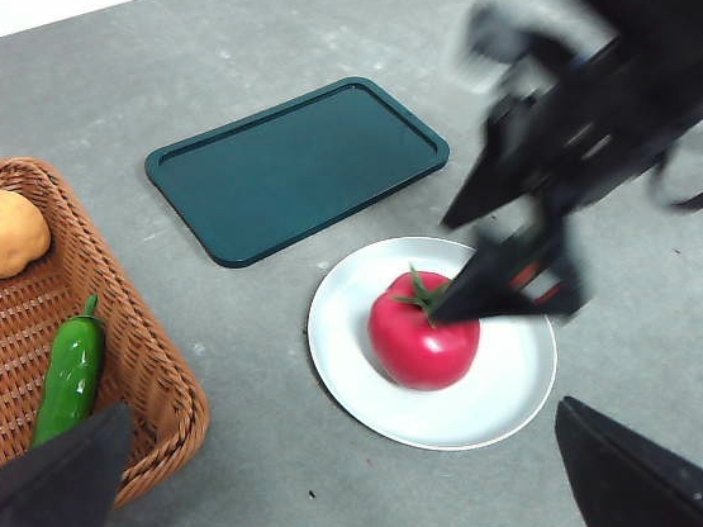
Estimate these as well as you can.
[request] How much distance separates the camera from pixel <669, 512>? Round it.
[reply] 8 centimeters.
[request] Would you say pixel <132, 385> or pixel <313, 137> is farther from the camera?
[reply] Pixel <313, 137>.
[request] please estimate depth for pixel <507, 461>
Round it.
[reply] 39 centimeters.
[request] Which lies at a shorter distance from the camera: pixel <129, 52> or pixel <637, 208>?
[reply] Pixel <637, 208>.
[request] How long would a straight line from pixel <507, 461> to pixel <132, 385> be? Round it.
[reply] 26 centimeters.
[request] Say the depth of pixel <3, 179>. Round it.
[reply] 44 centimeters.
